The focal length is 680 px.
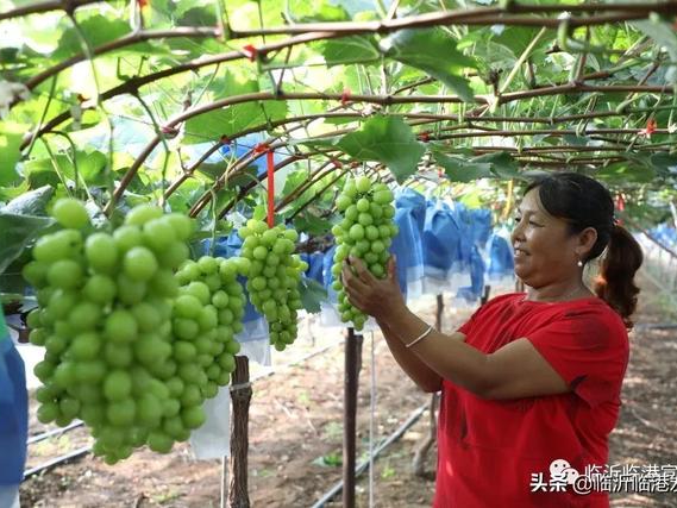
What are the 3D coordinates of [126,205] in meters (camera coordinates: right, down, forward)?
(-0.47, -0.11, 1.51)

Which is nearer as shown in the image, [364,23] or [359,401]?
[364,23]

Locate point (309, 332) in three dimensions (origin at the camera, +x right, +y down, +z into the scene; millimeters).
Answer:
(-392, 1079, 9417)

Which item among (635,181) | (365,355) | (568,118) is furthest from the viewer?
(365,355)

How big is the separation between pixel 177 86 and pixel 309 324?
7445 millimetres

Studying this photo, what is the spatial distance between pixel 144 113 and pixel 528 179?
1.26 meters

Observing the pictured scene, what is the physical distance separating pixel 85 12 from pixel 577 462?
1564mm

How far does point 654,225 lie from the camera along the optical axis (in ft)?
50.5

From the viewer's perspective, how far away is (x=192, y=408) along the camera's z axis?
2.92ft

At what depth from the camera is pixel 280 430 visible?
20.2 ft

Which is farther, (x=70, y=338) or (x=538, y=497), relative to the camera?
(x=538, y=497)

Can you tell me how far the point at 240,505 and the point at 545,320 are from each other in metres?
1.17

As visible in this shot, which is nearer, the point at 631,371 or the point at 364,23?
the point at 364,23

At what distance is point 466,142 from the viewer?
2.84 m

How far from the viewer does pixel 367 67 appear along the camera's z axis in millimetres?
1746

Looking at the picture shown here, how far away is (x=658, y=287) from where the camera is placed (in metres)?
17.9

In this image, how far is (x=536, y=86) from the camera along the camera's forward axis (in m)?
1.65

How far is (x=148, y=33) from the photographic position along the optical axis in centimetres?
84

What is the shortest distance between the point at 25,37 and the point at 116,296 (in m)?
0.77

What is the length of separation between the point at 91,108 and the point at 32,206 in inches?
8.1

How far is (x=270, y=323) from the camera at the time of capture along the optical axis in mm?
1526

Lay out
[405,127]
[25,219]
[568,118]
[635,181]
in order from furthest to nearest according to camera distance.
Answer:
[635,181]
[568,118]
[405,127]
[25,219]

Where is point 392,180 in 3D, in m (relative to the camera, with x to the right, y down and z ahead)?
(0.24, -0.34, 3.13)
